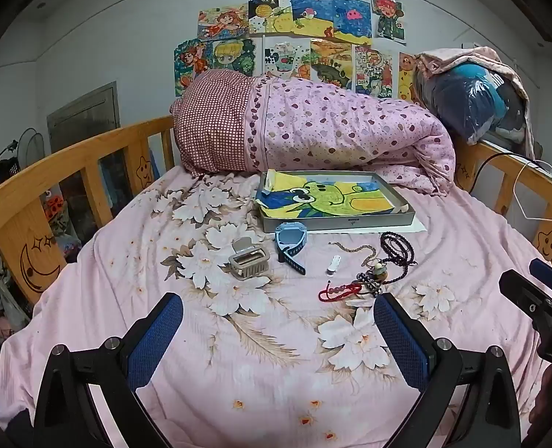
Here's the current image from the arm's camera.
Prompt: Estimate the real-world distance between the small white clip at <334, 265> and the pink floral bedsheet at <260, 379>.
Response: 22.4 centimetres.

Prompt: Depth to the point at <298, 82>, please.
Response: 69.9 centimetres.

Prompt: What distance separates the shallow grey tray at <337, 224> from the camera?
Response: 44.7 centimetres.

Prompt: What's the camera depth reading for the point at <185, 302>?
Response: 28.7 centimetres.

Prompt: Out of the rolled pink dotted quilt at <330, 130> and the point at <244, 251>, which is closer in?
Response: The point at <244, 251>.

